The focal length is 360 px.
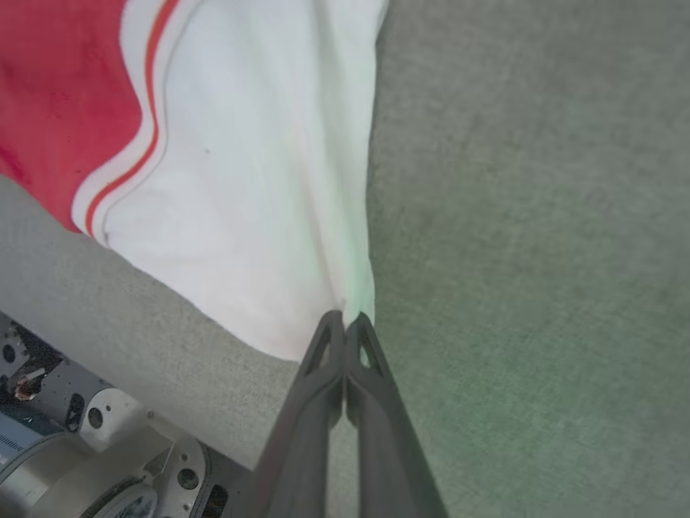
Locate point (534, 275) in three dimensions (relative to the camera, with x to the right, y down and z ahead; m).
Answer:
(0.058, 0.005, 0.110)

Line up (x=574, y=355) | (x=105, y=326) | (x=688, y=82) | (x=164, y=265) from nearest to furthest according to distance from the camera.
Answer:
(x=688, y=82)
(x=574, y=355)
(x=164, y=265)
(x=105, y=326)

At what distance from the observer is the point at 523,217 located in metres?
0.107

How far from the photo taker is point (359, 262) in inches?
4.41

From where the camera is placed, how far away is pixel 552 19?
9.9 centimetres

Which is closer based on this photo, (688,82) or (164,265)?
(688,82)

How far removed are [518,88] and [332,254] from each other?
2.85 inches

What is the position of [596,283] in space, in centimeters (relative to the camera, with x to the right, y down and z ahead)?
(7.5, 0.7, 10.7)

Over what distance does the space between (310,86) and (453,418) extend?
4.92 inches

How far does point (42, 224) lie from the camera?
162mm

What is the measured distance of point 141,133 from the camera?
0.127m

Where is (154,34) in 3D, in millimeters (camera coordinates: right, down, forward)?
(-61, -72, 112)

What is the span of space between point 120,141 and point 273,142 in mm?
63

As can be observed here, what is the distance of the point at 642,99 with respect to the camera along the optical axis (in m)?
0.097

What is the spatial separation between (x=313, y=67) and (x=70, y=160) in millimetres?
106

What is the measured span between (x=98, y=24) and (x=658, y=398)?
219 mm

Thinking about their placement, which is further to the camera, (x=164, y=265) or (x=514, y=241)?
(x=164, y=265)

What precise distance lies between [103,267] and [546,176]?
180 mm

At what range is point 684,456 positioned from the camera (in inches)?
4.39

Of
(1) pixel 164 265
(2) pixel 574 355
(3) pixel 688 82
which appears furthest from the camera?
(1) pixel 164 265

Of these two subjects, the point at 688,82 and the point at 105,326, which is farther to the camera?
the point at 105,326

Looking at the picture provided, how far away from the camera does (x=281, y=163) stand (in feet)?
0.377

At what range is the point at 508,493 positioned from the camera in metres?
0.139
